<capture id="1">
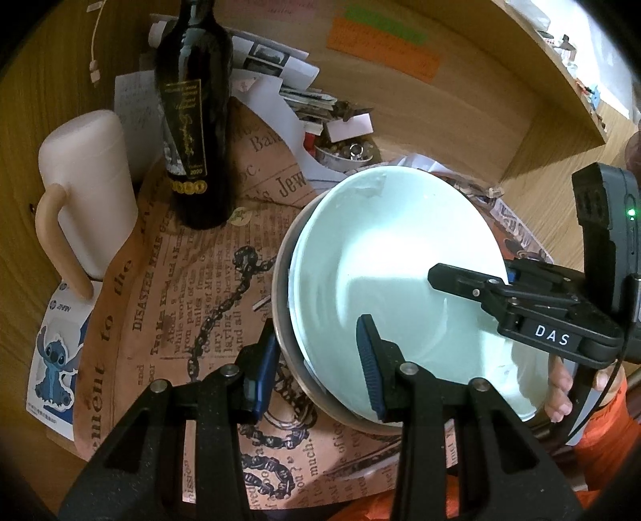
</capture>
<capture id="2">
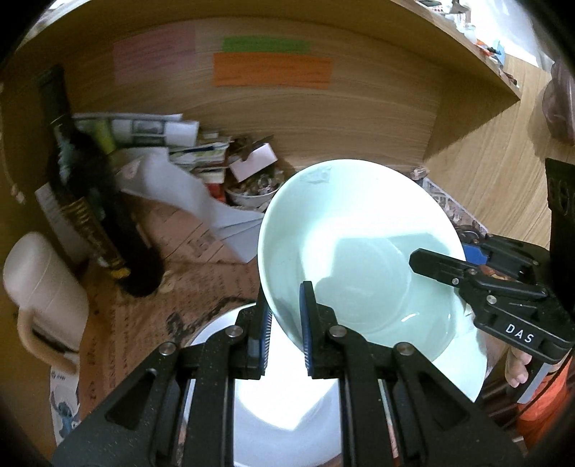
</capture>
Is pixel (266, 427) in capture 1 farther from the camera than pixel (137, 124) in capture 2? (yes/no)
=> No
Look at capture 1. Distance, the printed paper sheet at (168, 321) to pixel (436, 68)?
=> 547 mm
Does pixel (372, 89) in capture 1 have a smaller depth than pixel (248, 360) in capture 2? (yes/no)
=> No
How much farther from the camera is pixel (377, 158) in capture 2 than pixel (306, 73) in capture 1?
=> 254 mm
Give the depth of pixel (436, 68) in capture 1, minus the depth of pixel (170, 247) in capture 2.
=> 55 mm
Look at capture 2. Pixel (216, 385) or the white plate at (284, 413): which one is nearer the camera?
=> Pixel (216, 385)
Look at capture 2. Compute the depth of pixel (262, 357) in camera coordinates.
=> 71 mm
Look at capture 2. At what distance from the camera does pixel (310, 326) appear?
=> 83 mm
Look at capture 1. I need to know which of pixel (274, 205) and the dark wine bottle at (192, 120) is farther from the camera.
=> Pixel (274, 205)
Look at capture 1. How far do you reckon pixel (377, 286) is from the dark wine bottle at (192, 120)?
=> 196 mm
